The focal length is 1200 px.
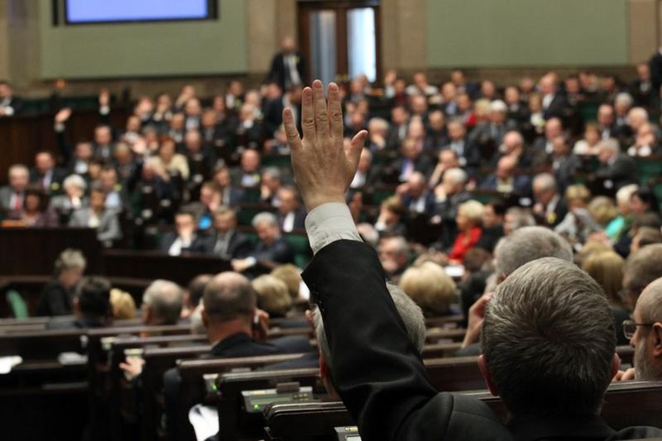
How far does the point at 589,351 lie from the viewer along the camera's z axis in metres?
1.74

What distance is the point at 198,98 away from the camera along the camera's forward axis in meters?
20.6

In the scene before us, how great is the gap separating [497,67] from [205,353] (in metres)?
15.8

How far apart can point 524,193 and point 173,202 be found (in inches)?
179

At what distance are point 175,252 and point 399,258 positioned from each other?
407cm

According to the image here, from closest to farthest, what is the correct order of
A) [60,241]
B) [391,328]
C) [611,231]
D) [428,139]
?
[391,328], [611,231], [60,241], [428,139]

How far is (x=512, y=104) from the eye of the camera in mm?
17344

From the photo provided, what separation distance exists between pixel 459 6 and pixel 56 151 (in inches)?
284

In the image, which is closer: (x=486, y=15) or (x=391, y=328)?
(x=391, y=328)

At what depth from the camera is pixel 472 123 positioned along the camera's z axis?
16.8 meters

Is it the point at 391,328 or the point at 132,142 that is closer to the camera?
the point at 391,328

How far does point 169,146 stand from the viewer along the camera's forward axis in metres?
15.6

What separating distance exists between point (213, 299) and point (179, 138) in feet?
42.3

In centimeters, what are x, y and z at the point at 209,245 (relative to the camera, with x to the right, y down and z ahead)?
(-124, 25, 1222)

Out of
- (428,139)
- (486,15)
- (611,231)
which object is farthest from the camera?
(486,15)

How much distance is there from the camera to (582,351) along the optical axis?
1.74m

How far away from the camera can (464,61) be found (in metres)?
20.3

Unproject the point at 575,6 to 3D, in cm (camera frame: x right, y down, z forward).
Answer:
(410, -359, 2019)

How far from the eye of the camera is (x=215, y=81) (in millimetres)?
20953

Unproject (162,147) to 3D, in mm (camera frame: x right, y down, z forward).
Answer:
(-2184, -954, 15633)

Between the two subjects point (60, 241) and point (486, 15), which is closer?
point (60, 241)

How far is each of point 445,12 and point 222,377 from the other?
17.2m

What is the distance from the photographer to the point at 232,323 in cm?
470
